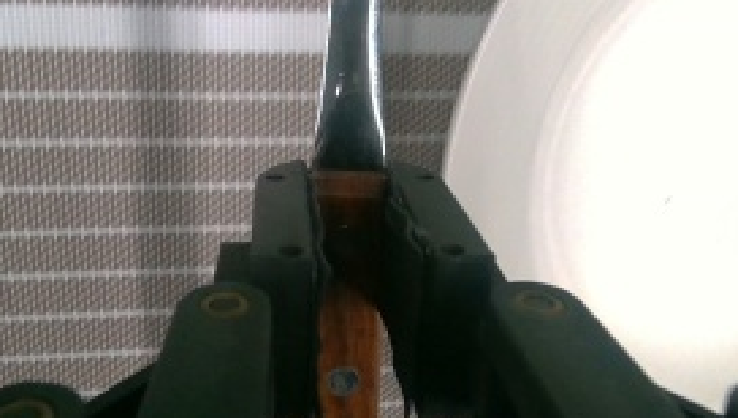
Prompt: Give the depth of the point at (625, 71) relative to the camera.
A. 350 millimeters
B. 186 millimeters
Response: B

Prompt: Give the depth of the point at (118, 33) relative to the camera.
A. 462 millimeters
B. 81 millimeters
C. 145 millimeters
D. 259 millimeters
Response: C

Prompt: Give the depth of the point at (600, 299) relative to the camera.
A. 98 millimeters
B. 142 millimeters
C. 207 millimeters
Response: C

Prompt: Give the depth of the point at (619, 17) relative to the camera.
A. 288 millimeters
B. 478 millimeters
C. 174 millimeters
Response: C

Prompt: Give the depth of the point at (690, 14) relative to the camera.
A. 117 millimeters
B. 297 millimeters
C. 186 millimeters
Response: C

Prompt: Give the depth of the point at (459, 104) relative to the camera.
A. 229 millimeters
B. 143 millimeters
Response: B

